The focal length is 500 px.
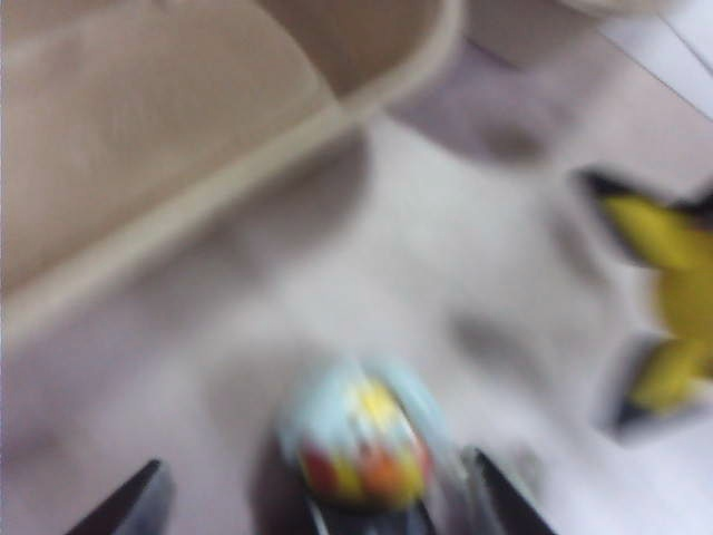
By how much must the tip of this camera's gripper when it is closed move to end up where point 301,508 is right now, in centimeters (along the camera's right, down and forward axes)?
(-0.8, 2.5, 3.9)

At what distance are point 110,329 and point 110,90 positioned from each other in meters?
0.072

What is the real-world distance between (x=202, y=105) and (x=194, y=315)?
6.8 cm

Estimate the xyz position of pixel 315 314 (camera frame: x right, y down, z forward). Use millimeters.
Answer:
(-15, 14, 150)

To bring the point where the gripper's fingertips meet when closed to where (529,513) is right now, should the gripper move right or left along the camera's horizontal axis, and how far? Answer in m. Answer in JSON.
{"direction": "right", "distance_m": 0.035}

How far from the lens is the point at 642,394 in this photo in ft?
0.395

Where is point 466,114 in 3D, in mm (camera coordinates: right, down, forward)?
(36, -56, 183)

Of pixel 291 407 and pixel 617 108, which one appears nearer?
pixel 291 407

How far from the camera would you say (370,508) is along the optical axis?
11.2cm

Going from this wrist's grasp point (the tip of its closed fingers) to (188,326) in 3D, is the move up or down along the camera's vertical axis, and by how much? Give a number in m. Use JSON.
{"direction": "up", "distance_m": 0.022}

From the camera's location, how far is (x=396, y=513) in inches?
4.47

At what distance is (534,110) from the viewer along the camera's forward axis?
19.1 cm

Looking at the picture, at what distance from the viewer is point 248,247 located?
15.2 centimetres

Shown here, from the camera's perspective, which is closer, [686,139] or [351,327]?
[351,327]

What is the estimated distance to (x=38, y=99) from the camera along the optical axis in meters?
0.145

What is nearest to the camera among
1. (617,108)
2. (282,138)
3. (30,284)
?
(30,284)

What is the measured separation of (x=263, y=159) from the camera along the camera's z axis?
0.161 meters

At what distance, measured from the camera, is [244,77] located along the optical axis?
0.548ft

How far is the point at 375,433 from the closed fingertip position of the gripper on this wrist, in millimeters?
22

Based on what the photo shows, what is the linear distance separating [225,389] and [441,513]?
2.72 inches

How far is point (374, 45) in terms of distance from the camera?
7.05 inches

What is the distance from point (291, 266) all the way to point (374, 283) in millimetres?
26

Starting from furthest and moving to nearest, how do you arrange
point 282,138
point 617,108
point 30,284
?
point 617,108 → point 282,138 → point 30,284

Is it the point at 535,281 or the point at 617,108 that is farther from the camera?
the point at 617,108

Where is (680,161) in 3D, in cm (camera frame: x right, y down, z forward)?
(12.3, -4.2, 19.9)

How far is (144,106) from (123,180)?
0.082ft
